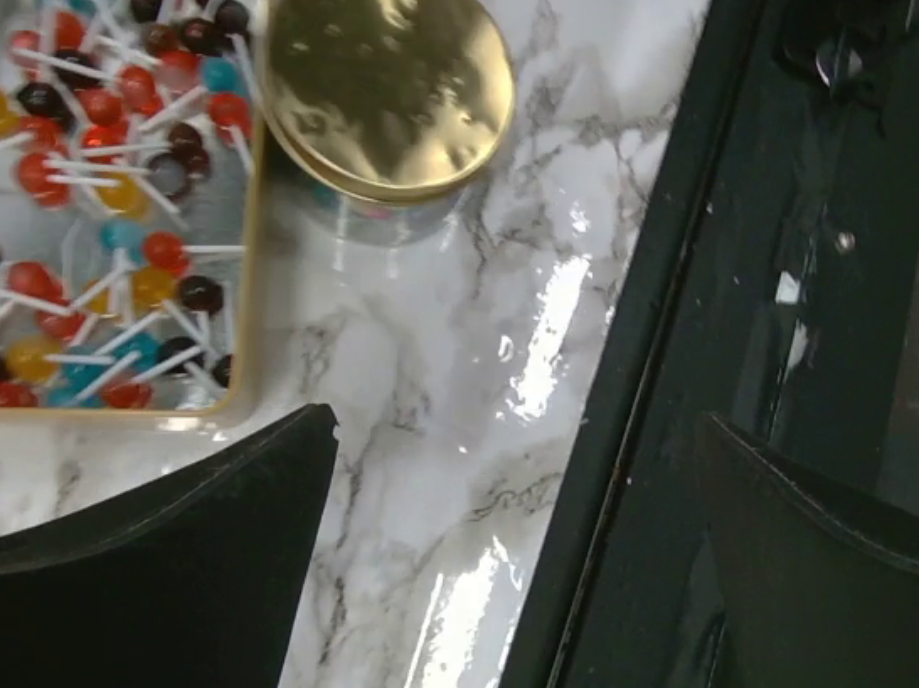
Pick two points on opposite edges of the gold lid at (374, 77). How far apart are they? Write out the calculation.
Physical size ≈ 8.0 cm
Edge pixels: (265, 77), (512, 77)
Apparent size = 512 - 265 = 247 px
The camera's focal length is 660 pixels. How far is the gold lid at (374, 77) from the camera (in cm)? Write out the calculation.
Depth = focal length * physical size / apparent size = 660 * 8.0 / 247 = 21.4 cm
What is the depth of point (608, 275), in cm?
29.9
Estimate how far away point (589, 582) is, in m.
0.27
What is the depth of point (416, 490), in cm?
25.9
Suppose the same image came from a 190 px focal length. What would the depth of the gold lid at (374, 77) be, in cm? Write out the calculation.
Depth = focal length * physical size / apparent size = 190 * 8.0 / 247 = 6.2 cm
